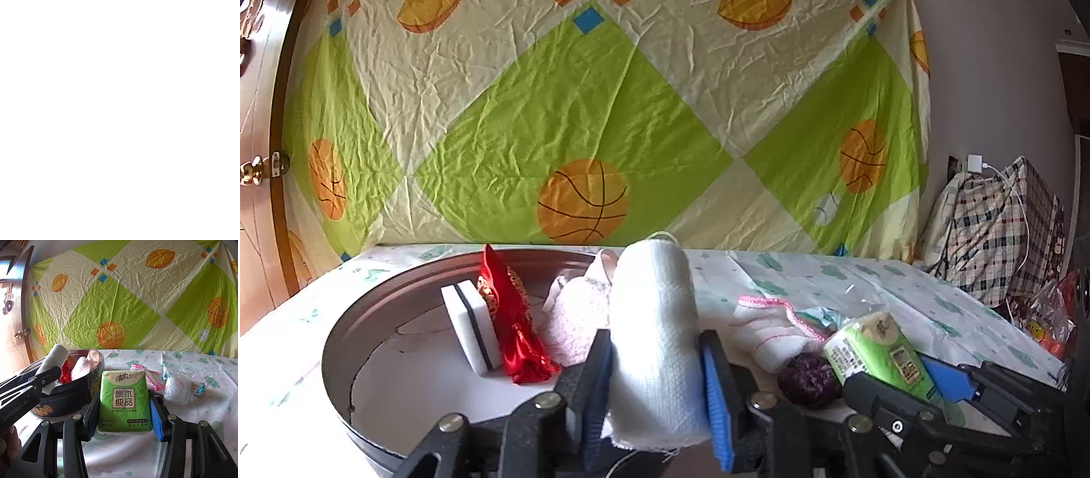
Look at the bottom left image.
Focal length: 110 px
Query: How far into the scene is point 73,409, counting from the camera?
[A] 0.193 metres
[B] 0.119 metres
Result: [A]
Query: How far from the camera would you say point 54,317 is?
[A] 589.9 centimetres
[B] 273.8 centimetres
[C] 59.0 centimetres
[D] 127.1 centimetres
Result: [C]
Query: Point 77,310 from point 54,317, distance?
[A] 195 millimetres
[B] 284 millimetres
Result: [A]
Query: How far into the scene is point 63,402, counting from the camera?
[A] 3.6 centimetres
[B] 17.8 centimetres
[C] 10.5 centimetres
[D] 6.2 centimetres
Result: [B]
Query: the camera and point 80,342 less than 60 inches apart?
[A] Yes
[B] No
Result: [A]
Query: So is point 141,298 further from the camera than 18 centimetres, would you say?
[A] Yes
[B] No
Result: [A]
